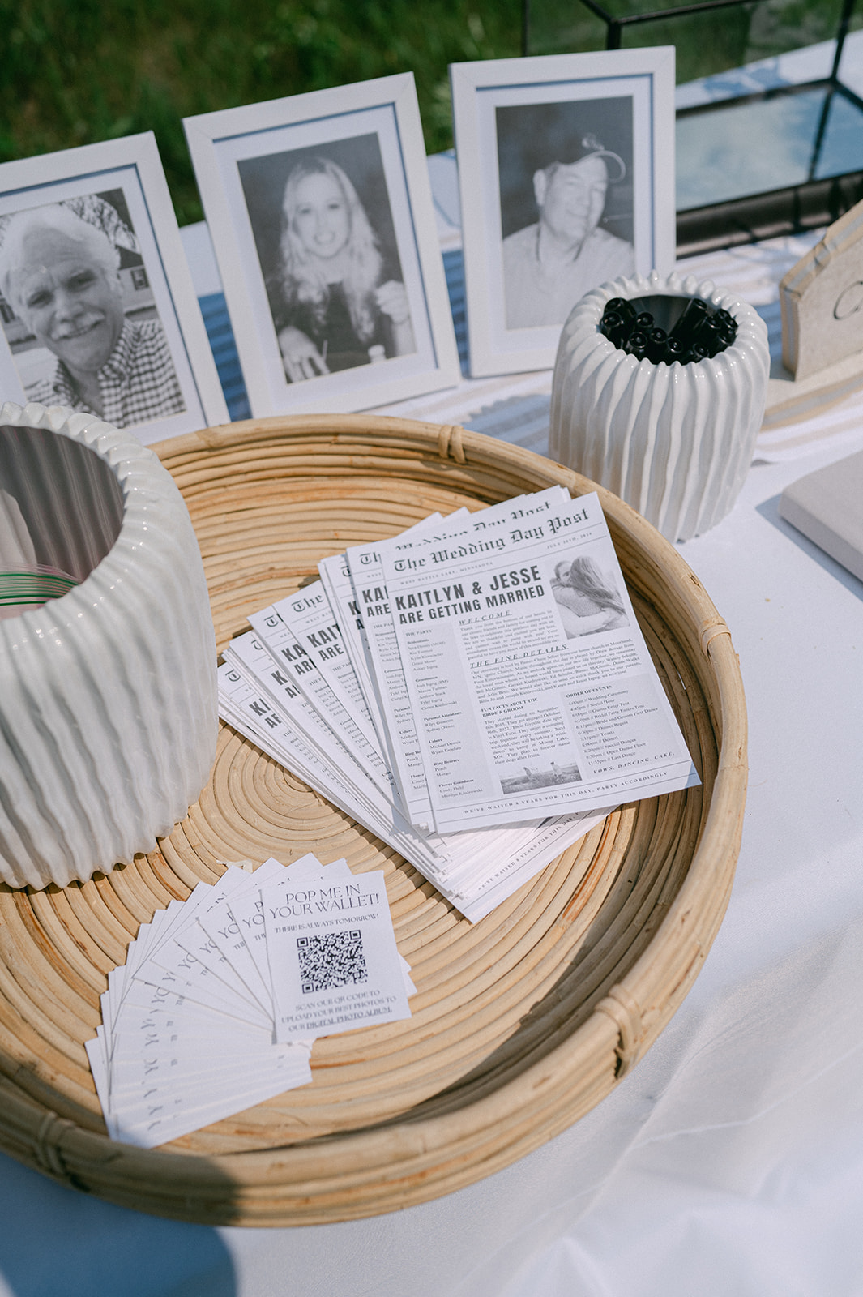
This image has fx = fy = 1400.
Q1. Depth check: which is nearer the camera, the black and white portrait of blonde woman at 328,257 or the white ribbed ceramic vase at 661,410? Answer in a sentence.
A1. Comparing the black and white portrait of blonde woman at 328,257 with the white ribbed ceramic vase at 661,410, the nearer to the camera is the white ribbed ceramic vase.

Q2. Distance of the black and white portrait of elderly man at 560,213 from the lens? Answer in a sentence.
A2. Seen from the camera, the black and white portrait of elderly man at 560,213 lies at a depth of 90.8 cm.

Q3. farther from camera: the card with qr code at 332,955 than the white picture frame at 279,244? Reply YES or NO.
A3. NO

Q4. I'd like the distance from the camera to pixel 751,340. Answer in a sentence.
A4. The range from the camera to pixel 751,340 is 76.1 cm.

Q5. Check whether the distance from the camera to pixel 200,1006 is below 100 cm. Reply YES or NO.
A5. YES

Q6. Determine whether pixel 274,230 is located at a distance greater than 160 cm from the camera. Reply YES or NO.
A6. NO

